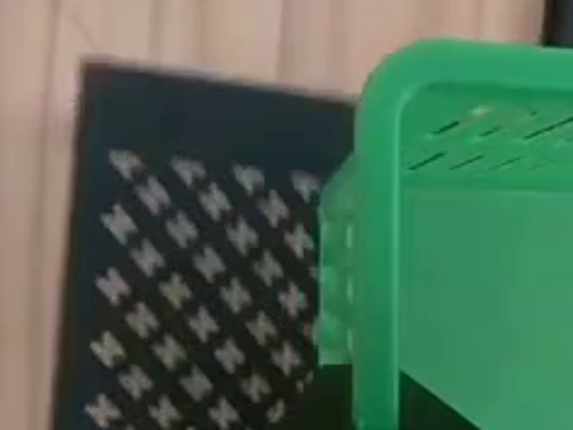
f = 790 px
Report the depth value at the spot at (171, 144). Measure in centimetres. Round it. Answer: 20 centimetres.
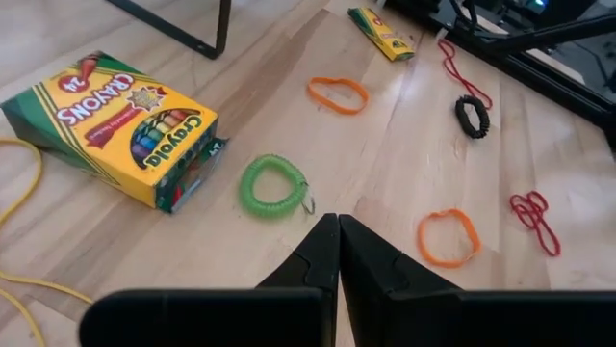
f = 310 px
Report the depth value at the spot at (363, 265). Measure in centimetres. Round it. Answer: 7 centimetres.
